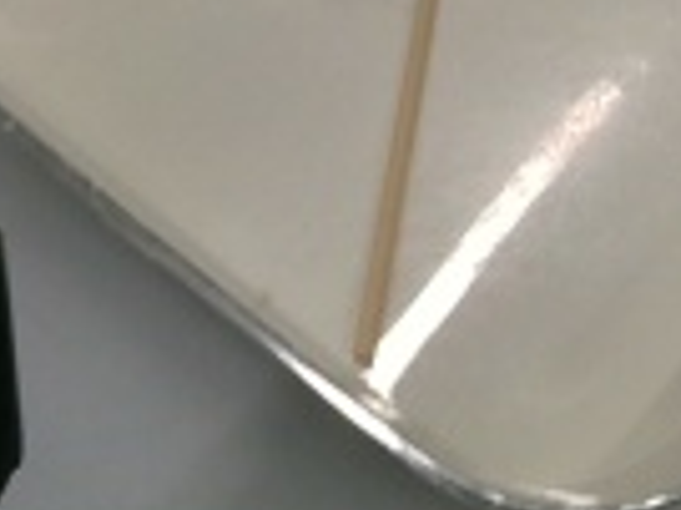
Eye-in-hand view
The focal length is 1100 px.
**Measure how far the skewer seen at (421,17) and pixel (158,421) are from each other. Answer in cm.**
About 8 centimeters

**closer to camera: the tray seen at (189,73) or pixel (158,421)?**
Pixel (158,421)

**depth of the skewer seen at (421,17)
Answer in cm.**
About 18 centimeters

